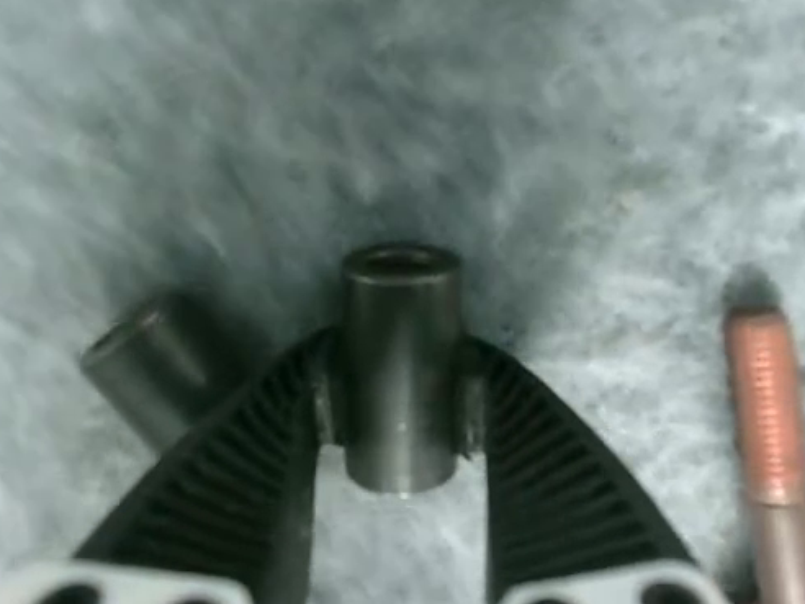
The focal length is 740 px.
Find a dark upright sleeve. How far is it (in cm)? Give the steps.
Position in the image: (400, 315)
Opposite edges: (389, 492), (409, 242)
Size in the image = sqrt((409 - 389)**2 + (492 - 242)**2) = 251 px
Actual size ~ 3.6 cm
Depth = focal length * actual size / size in the image = 740 * 3.6 / 251 = 10.6 cm
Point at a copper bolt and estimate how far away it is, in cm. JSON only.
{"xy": [763, 413], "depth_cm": 11.1}
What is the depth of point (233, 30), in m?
0.104
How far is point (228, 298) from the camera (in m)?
0.116
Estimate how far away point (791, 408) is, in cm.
11.1
